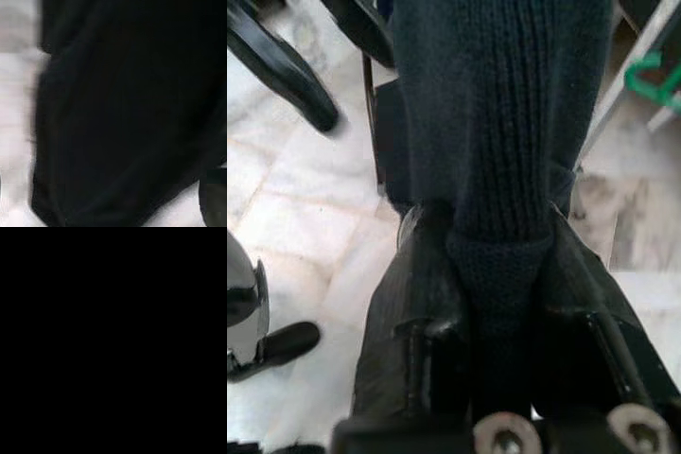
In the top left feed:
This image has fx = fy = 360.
* **more remote of the surface at (17,212) and the surface at (213,201):** surface at (17,212)
* **the surface at (210,201) z distance from camera (centimetres):** 10
* **the surface at (226,194) depth (from camera) (centimetres):** 9
